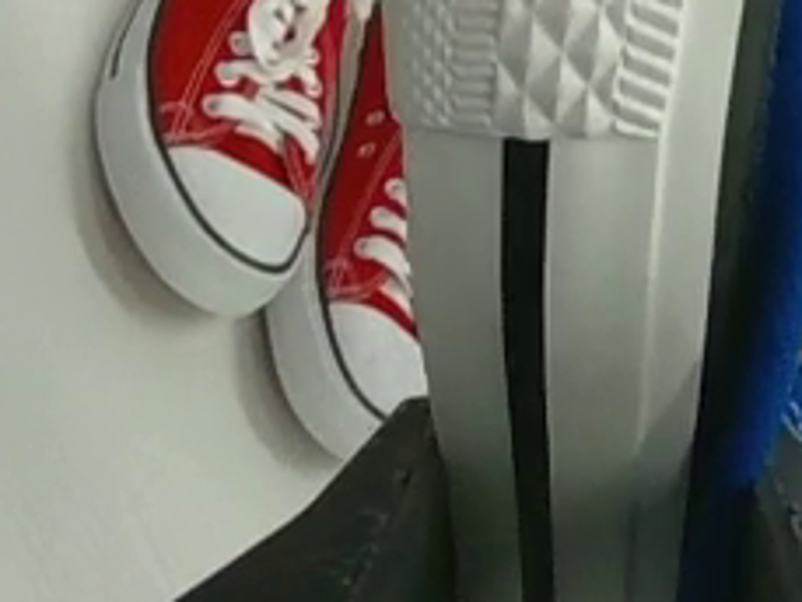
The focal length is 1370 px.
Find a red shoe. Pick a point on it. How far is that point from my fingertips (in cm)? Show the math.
Where the fingertips would meet: pixel (594, 441), depth ≈ 14.9 cm
Red shoe: pixel (211, 106), depth ≈ 52.5 cm
Forward = object depth - fingertip depth = 52.5 - 14.9 = 37.6 cm
Right of the fingertips ≈ -14.4 cm
Down from the fingertips ≈ -8.0 cm
Distance = √(forward² + right² + down²) = √(37.6² + (-14.4)² + (-8.0)²) = 41.1 cm
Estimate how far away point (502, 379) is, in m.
0.122
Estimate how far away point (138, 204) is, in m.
0.504
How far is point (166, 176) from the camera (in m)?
0.504
